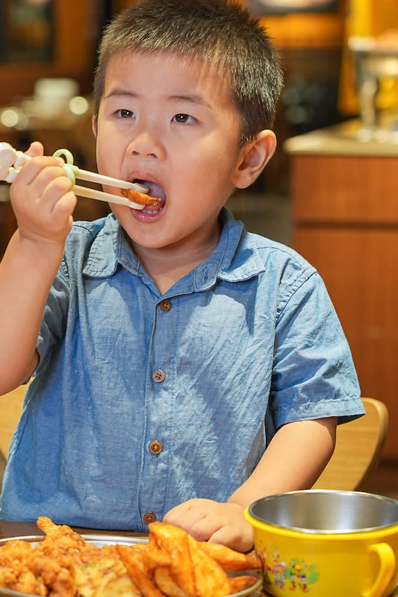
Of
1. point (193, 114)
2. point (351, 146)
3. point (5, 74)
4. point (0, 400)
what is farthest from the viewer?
point (5, 74)

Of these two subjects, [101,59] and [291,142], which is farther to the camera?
[291,142]

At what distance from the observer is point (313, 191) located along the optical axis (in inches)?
140

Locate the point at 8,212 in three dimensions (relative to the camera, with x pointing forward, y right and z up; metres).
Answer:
(6.45, -1.11, 0.50)

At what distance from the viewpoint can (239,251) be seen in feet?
4.38

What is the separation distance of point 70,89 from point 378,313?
539 centimetres

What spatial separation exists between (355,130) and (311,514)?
10.3 ft

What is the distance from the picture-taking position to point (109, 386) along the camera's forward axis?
1.26 metres

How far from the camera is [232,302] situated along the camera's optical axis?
4.22ft

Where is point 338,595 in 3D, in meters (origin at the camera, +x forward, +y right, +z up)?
(0.91, 0.11, -0.24)

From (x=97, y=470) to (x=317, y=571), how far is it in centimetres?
40

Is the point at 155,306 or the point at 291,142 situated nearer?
the point at 155,306

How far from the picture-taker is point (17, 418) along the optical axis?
1.51 metres

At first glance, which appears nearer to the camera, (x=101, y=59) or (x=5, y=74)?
(x=101, y=59)

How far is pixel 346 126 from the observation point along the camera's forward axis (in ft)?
14.5

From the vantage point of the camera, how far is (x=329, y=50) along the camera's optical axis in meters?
13.5

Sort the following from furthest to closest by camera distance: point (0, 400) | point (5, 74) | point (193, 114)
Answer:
point (5, 74) → point (0, 400) → point (193, 114)

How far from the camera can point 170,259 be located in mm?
1333

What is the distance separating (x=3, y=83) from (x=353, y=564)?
8.99 meters

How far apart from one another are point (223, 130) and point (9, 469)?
461 mm

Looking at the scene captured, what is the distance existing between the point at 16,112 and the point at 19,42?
3.00 metres

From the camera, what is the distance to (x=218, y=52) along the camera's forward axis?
1.27 metres

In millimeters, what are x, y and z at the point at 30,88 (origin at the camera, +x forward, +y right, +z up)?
(10021, -1528, 1909)
